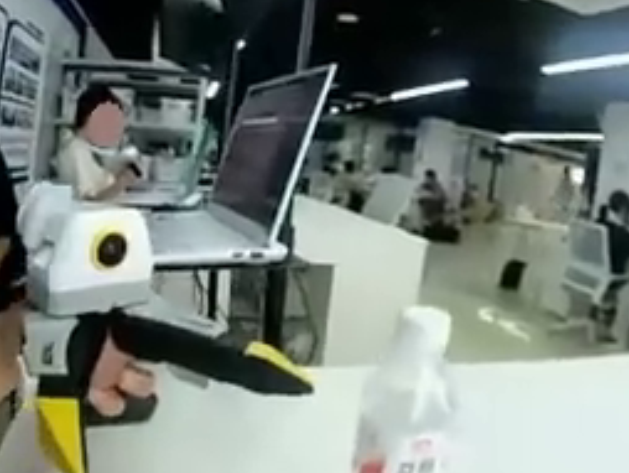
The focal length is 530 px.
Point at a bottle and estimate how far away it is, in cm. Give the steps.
Pixel: (412, 402)
Endpoints: (360, 427), (451, 439)
Apparent size = √((451 - 360)² + (439 - 427)²) = 92 px
True size ≈ 5.5 cm
Depth = focal length · true size / apparent size = 530 · 5.5 / 92 = 31.7 cm
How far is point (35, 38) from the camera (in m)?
3.321
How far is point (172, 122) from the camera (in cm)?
481.6
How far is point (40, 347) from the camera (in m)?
0.253
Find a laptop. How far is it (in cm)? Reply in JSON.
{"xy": [219, 241], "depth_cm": 68.1}
